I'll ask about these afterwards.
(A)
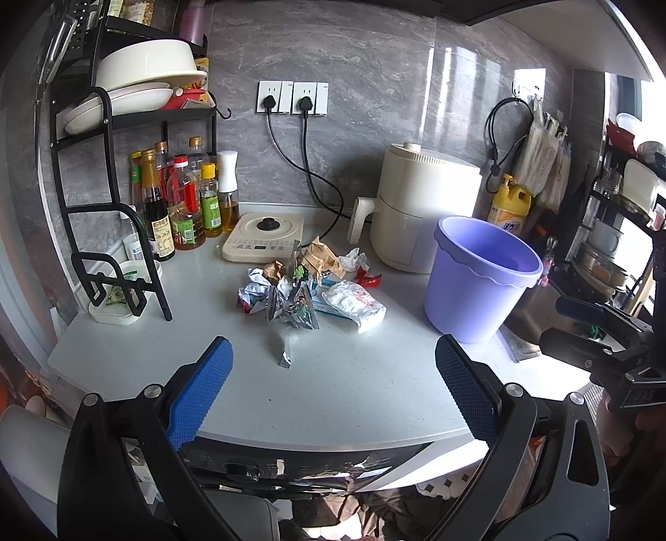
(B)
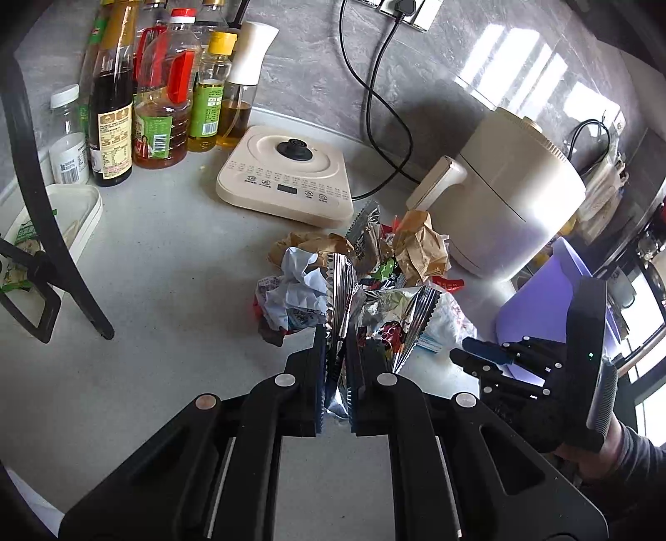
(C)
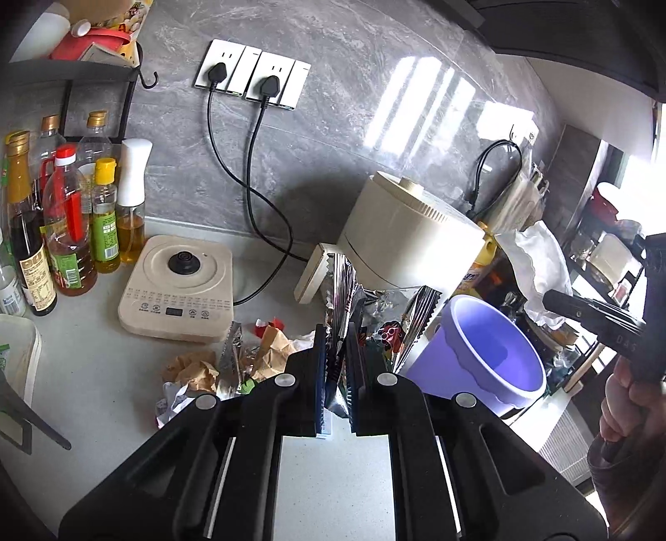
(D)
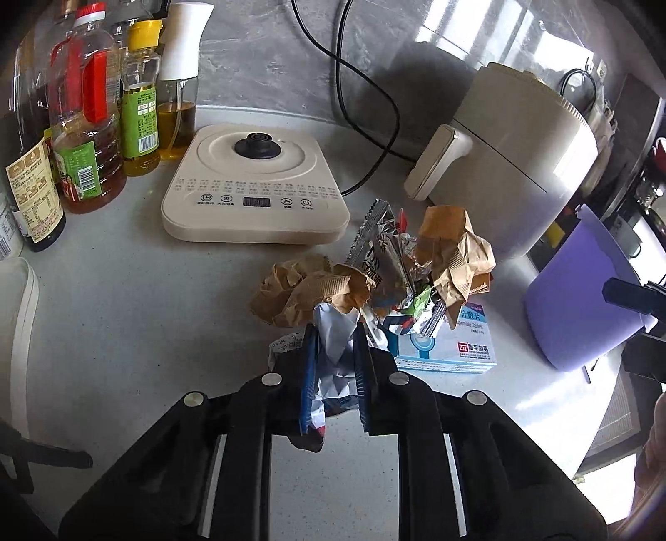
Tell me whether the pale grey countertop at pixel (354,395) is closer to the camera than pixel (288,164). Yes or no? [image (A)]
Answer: yes
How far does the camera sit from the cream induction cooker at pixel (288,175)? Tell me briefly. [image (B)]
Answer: I'd say 0.313 m.
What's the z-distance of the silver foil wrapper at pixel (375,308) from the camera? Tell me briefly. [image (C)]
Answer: 0.134 m.
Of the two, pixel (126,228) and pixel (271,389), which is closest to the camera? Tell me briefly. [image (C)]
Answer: Should be pixel (271,389).
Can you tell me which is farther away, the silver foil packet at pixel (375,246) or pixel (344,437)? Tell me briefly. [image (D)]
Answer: The silver foil packet at pixel (375,246) sits farther back.
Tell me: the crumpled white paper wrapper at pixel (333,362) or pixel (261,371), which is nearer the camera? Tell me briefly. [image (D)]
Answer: The crumpled white paper wrapper at pixel (333,362) is the nearer one.
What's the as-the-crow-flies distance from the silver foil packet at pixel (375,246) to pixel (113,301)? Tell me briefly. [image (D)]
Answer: I'd say 0.198 m.
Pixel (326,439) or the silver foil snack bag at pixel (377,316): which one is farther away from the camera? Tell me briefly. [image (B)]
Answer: Pixel (326,439) is the more distant one.
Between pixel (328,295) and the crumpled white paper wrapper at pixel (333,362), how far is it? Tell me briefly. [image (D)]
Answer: Around 0.040 m.
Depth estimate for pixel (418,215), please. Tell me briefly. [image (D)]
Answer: About 0.335 m.
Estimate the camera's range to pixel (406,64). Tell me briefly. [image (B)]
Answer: Somewhere near 0.325 m.
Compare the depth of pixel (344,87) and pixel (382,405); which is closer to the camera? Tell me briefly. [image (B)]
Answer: Pixel (382,405) is in front.
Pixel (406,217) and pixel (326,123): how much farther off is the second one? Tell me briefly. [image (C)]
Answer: It's 0.083 m deeper.
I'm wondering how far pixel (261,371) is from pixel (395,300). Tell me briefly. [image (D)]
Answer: Around 0.096 m.
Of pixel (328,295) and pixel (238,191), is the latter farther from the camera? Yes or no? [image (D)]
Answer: yes
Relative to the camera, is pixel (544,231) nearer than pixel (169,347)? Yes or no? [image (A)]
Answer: no
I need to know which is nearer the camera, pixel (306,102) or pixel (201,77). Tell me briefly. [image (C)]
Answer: Pixel (201,77), by the look of it.
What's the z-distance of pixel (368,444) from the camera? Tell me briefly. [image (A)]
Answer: The camera is 0.244 m from pixel (368,444).
